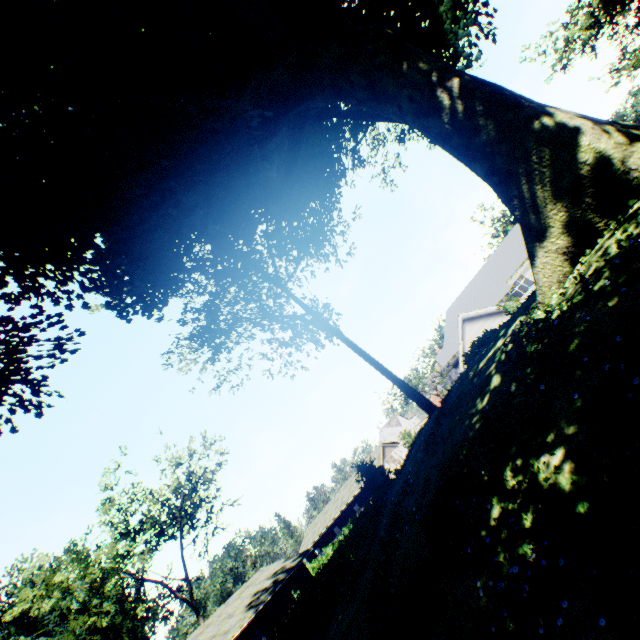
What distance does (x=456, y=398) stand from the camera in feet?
33.8

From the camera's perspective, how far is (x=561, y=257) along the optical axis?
7051mm

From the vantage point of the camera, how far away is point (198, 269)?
15523 mm

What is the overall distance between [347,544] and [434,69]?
25.2 meters

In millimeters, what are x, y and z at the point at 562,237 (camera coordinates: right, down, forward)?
(5325, -1812, 7027)

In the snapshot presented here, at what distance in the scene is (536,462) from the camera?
5.05m

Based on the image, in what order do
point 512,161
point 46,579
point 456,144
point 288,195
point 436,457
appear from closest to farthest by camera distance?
point 512,161 < point 456,144 < point 436,457 < point 288,195 < point 46,579

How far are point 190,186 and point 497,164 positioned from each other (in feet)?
24.0

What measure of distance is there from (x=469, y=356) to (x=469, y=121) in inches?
459

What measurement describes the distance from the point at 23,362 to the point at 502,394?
43.5ft

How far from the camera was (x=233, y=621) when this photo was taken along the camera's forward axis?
22.5m

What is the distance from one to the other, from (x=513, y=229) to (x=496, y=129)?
4567cm

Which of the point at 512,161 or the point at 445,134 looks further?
the point at 445,134

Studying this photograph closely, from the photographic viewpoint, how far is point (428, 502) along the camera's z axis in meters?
8.15

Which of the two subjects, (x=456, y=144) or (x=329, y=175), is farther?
(x=329, y=175)

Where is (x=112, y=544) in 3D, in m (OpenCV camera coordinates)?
(-19.64, 21.24, 30.28)

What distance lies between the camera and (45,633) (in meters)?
45.8

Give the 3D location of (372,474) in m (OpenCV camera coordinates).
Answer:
(4.07, 11.96, 24.78)

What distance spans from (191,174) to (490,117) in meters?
7.13

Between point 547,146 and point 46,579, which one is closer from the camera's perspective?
point 547,146

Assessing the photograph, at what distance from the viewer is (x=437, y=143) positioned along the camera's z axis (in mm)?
8648

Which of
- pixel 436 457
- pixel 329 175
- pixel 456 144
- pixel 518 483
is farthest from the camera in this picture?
pixel 329 175

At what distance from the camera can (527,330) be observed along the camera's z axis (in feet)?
23.9
